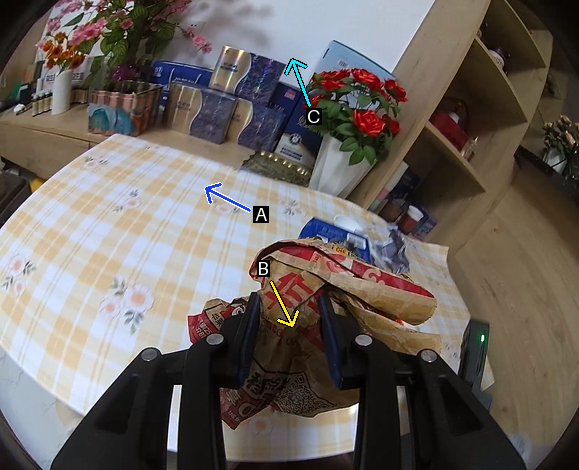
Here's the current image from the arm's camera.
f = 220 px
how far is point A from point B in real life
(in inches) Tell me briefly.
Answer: Around 14.8 inches.
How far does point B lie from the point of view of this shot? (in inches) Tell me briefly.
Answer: Close to 4.3 inches.
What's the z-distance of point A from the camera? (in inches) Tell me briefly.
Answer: 16.3 inches from the camera.
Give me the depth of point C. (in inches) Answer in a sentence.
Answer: The depth is 25.3 inches.
